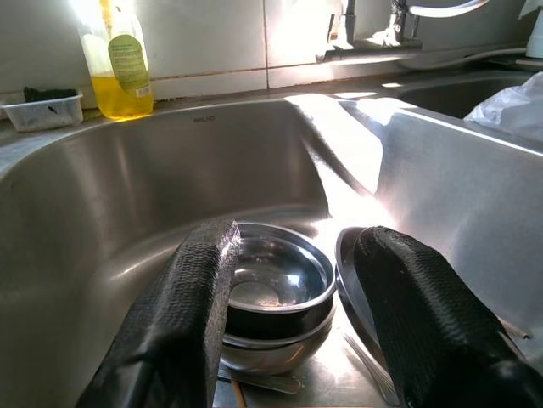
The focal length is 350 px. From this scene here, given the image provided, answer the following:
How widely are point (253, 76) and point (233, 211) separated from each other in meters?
0.217

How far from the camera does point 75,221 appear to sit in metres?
0.375

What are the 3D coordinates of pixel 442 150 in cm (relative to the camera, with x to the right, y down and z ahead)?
(19.0, -5.9, 38.7)

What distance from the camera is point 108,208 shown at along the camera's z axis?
1.383ft

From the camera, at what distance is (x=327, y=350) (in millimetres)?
369

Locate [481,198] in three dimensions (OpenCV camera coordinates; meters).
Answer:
(0.213, -0.005, 0.351)

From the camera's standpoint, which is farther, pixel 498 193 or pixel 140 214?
pixel 140 214

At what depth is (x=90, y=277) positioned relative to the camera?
1.284 ft

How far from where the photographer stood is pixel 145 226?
46.7 cm

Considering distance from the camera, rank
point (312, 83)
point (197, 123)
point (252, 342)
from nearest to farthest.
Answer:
point (252, 342)
point (197, 123)
point (312, 83)

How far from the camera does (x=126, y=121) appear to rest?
44.6 centimetres

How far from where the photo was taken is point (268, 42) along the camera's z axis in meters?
0.538

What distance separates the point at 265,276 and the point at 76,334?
197 millimetres

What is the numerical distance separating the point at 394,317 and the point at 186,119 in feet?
1.495

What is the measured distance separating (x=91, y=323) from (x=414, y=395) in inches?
14.86

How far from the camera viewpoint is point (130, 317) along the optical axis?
61 mm

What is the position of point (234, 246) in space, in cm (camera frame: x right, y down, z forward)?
(-1.1, 1.1, 9.3)

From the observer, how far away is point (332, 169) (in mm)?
538

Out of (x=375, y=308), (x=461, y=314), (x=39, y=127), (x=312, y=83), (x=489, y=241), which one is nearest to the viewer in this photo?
(x=461, y=314)

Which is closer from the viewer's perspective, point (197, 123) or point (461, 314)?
point (461, 314)

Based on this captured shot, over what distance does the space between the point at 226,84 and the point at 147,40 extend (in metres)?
0.126

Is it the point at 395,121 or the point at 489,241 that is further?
the point at 395,121

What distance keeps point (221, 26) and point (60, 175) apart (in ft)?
1.004
